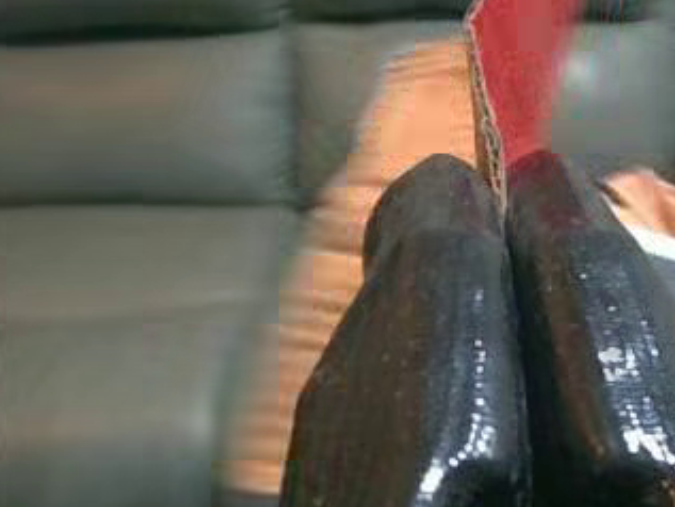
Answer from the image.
In the actual world, the point at (x=554, y=501) is how far from the point at (x=116, y=341)?
833 millimeters
Camera distance of the point at (x=154, y=318)?
898 millimeters
Estimate the distance that separates the point at (x=497, y=331) and the point at (x=531, y=250).
12 millimeters
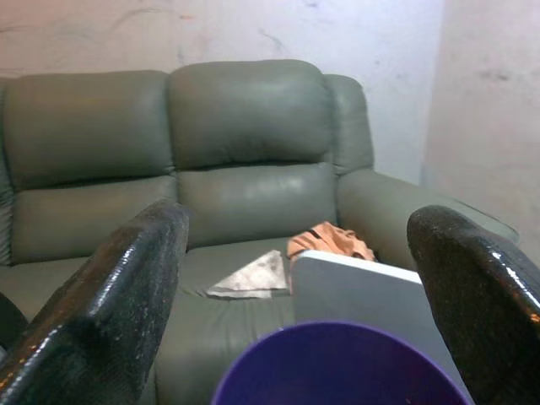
In the actual world, the point at (x=246, y=354) is how far from the point at (x=461, y=375)?
397 millimeters
Camera distance of the point at (x=246, y=354)?
433 millimeters
Estimate the distance that separates the point at (x=16, y=232) and the point at (x=427, y=368).
1115 millimeters
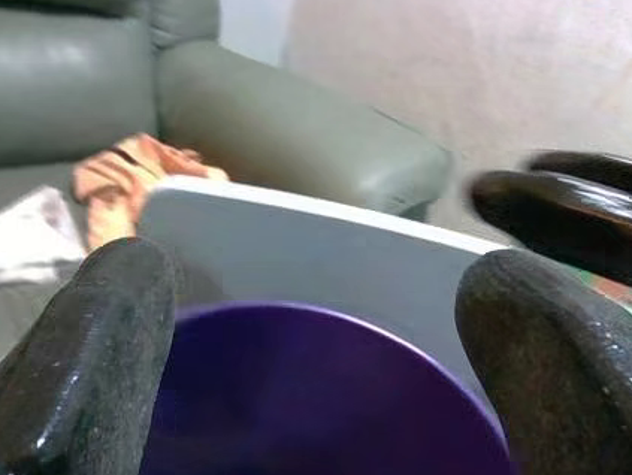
In the actual world, the point at (x=87, y=312) is how far from the point at (x=523, y=456)?
61 millimeters
Camera distance of the point at (x=523, y=456)?
84 millimeters
Estimate the distance that separates the point at (x=465, y=284) and the point at (x=72, y=230).
755 millimeters
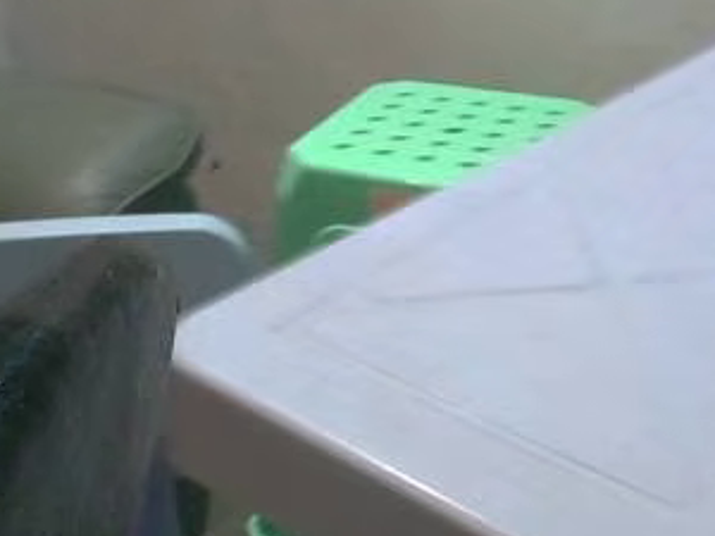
In the actual world, the point at (x=27, y=458) is how far from the point at (x=630, y=167)?
394 millimeters
Camera distance of the point at (x=632, y=513)?
231 millimeters
Estimate the distance that separates the point at (x=504, y=213) and the point at (x=308, y=270).
91 millimeters
